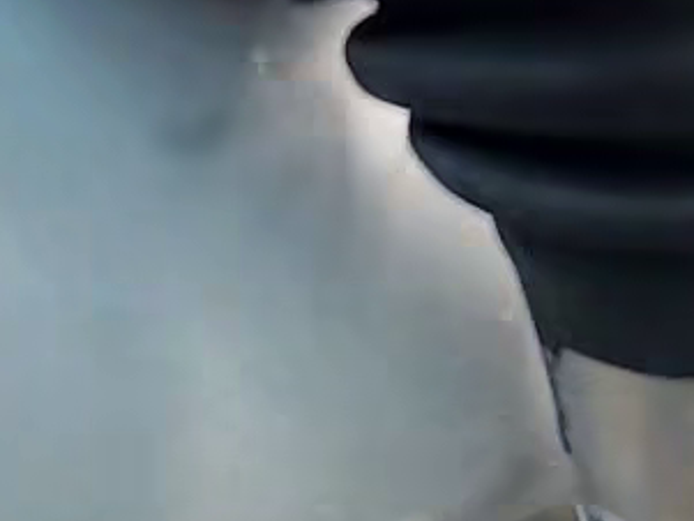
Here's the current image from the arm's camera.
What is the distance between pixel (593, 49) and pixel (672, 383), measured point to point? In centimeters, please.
My estimate is 4.1 centimeters.
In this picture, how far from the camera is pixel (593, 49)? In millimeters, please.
Pixel (593, 49) sits about 54 millimeters away.
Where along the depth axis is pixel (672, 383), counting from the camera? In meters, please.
I'd estimate 0.080 meters.
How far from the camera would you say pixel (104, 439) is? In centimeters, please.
Around 6.5 centimeters.
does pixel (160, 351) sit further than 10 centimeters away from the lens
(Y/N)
N.
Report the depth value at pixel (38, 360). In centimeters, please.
Its depth is about 6.1 centimeters.
